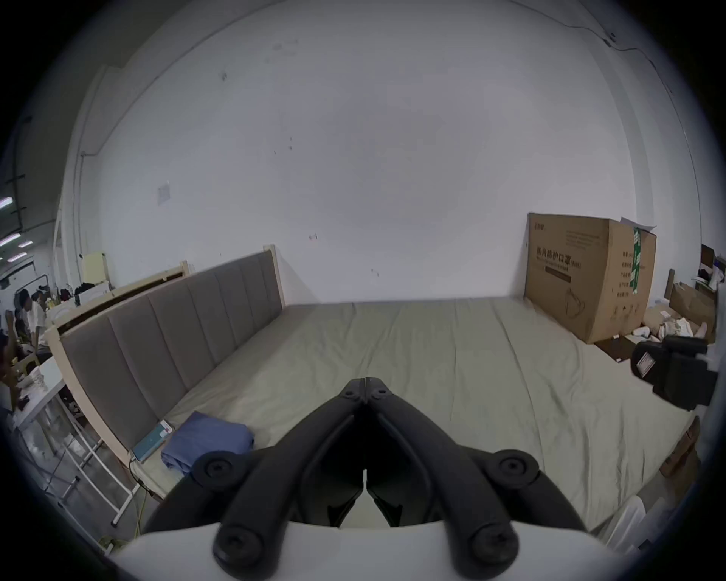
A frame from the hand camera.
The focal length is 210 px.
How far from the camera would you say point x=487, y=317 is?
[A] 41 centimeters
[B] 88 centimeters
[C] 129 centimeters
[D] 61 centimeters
[B] 88 centimeters
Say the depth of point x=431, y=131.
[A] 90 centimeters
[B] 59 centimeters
[A] 90 centimeters
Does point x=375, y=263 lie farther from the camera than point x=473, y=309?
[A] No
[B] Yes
[B] Yes
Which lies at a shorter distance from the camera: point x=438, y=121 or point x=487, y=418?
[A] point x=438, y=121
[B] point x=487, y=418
[B] point x=487, y=418
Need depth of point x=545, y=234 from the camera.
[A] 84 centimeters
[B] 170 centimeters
[A] 84 centimeters
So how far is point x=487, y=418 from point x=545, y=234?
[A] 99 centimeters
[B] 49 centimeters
[A] 99 centimeters
